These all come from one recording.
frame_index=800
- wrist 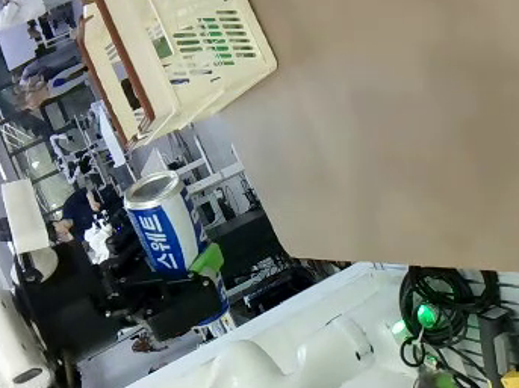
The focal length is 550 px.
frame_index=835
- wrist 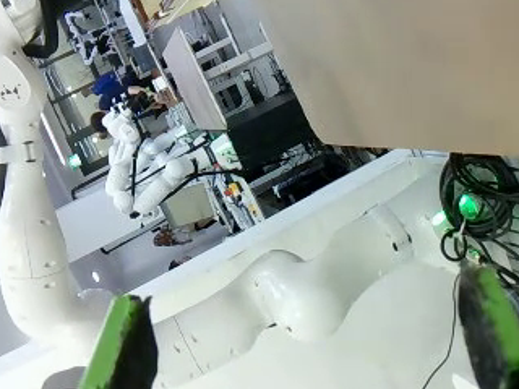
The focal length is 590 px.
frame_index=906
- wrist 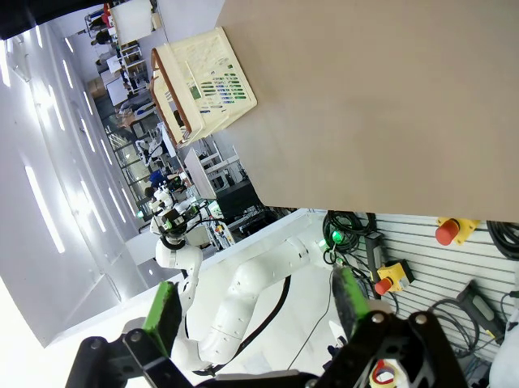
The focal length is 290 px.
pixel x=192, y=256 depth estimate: 41 inches.
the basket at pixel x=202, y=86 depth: 27 inches.
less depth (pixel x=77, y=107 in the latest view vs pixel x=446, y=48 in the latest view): Pixel x=446, y=48 in the latest view.
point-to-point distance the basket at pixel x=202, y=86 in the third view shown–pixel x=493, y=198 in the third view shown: 26 inches.
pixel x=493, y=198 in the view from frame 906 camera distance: 11 inches.
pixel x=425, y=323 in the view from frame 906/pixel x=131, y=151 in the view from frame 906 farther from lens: Pixel x=131, y=151 in the view from frame 906.
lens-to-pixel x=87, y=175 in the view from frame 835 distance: 244 inches.
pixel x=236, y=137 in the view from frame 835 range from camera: 120 inches.
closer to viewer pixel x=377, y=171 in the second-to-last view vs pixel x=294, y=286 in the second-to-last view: Pixel x=294, y=286 in the second-to-last view.
